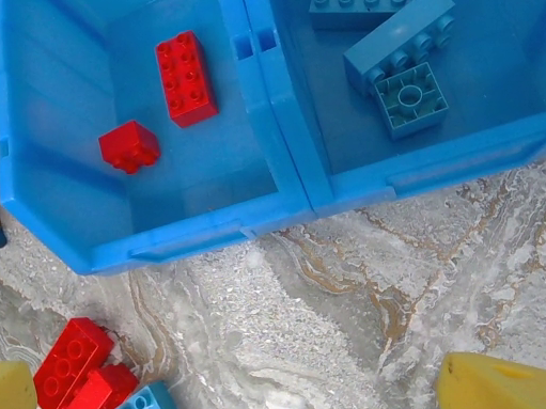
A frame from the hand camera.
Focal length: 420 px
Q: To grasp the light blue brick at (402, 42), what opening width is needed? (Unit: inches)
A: 1.3 inches
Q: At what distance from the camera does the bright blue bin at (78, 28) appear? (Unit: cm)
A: 32.2 centimetres
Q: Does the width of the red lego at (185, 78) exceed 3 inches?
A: no
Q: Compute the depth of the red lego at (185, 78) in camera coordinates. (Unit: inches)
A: 11.7 inches
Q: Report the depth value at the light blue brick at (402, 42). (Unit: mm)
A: 239 millimetres
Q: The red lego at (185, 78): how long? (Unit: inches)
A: 2.5 inches
